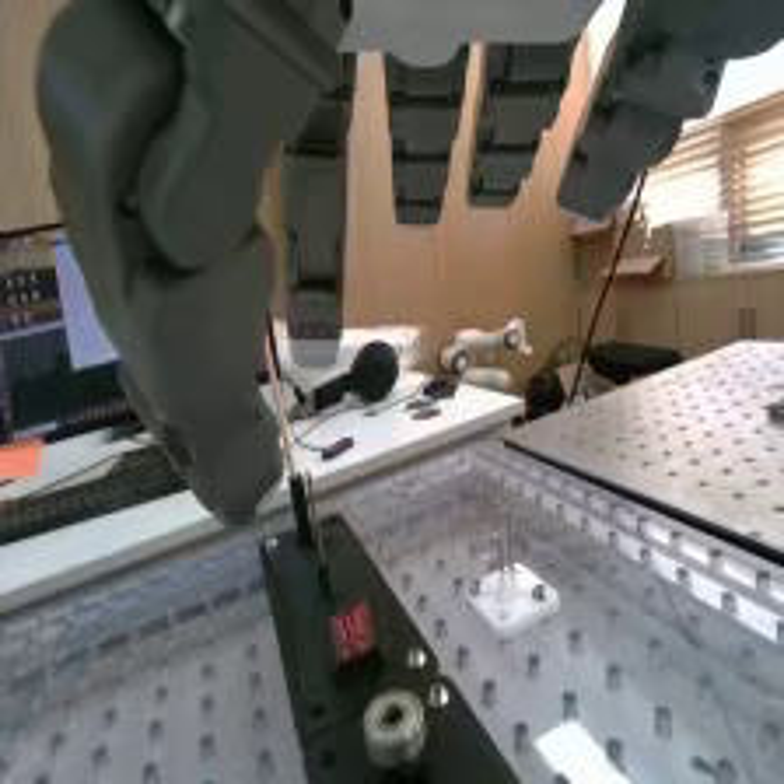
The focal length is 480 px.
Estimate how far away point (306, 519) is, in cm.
37.1
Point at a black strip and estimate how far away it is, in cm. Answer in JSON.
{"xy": [764, 551], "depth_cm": 26.3}
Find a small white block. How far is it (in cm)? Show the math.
Pixel: (512, 600)
Edges: (484, 614), (543, 582)
Apparent span = √((543 − 484)² + (614 − 582)²) = 67 px
Actual span ≈ 3.4 cm
Depth = focal length × actual span / apparent span = 480 × 3.4 / 67 = 24.4 cm
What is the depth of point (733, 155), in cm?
248.8
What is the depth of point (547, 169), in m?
3.161
